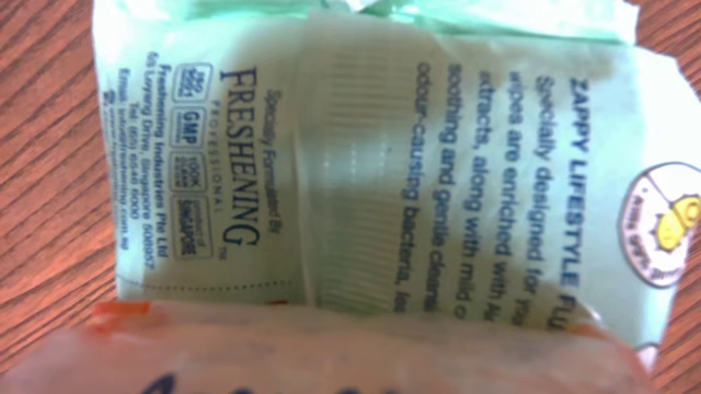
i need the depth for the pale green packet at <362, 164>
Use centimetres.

about 12.6 cm

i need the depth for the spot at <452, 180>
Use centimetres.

about 12.1 cm

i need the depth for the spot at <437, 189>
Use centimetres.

about 12.2 cm

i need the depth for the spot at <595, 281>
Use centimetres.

about 12.1 cm

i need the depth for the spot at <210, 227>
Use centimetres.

about 14.1 cm

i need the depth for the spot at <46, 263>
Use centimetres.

about 16.0 cm

